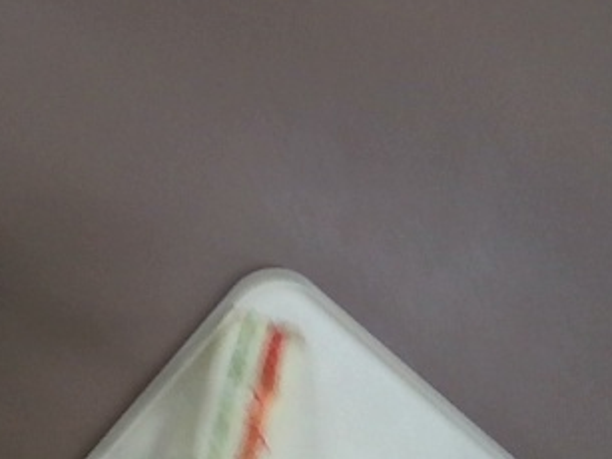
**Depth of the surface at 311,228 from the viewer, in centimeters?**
49.1

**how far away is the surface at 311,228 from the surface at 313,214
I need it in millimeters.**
9

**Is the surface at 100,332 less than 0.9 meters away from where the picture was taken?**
yes

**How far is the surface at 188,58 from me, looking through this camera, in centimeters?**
47.6

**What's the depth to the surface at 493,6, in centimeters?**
50.1

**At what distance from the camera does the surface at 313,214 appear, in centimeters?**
49.0

